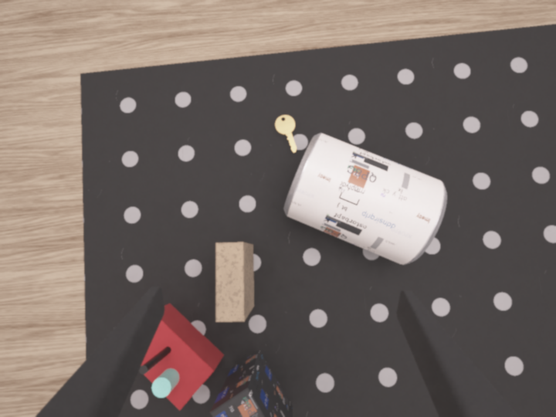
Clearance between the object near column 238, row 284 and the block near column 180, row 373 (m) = 0.036
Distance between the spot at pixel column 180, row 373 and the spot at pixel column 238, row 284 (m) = 0.091
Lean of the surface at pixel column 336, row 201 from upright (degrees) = 63
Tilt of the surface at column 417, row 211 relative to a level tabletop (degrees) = 2
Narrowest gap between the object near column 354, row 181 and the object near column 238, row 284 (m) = 0.038
